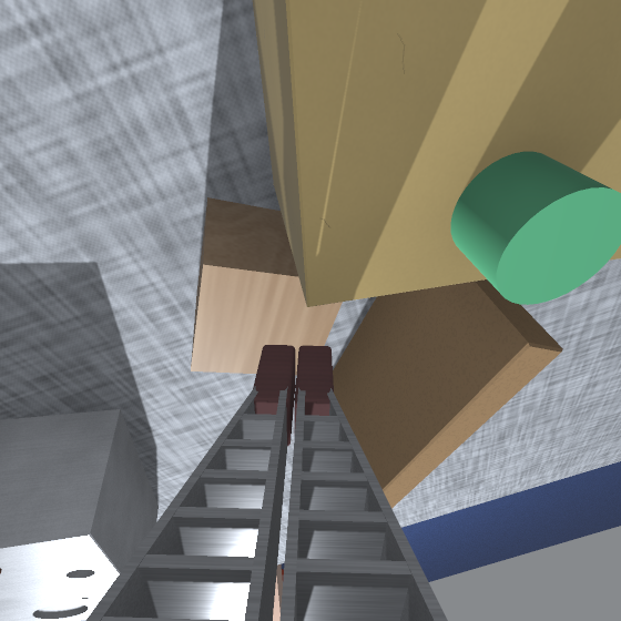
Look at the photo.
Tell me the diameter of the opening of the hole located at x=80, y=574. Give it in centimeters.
approx. 1.4 centimeters
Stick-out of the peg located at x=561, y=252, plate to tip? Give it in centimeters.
approx. 1.8 centimeters
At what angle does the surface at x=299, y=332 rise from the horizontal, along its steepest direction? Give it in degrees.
approx. 0 degrees
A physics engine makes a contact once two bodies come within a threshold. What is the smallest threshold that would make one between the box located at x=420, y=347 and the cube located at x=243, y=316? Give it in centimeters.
approx. 4.2 centimeters
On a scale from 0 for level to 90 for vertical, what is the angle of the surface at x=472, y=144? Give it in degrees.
approx. 0 degrees
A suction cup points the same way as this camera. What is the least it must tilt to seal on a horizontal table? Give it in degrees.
approx. 42 degrees
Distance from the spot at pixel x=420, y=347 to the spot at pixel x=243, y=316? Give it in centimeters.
approx. 7.8 centimeters
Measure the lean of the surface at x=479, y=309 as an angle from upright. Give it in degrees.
approx. 0 degrees
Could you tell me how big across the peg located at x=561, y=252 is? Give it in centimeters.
approx. 2.5 centimeters
